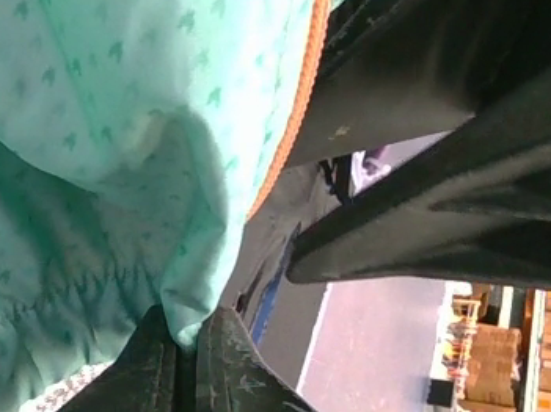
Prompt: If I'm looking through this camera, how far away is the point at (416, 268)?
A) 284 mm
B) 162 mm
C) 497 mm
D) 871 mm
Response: B) 162 mm

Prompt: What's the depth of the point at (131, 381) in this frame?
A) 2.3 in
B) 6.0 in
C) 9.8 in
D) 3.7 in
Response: D) 3.7 in

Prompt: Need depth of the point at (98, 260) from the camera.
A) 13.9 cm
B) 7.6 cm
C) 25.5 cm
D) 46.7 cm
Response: A) 13.9 cm

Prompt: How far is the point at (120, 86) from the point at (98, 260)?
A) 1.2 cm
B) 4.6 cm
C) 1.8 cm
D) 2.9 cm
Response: B) 4.6 cm

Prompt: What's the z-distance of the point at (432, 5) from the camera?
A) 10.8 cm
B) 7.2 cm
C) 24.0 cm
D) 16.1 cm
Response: D) 16.1 cm

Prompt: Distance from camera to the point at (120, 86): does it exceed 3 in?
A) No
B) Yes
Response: B) Yes

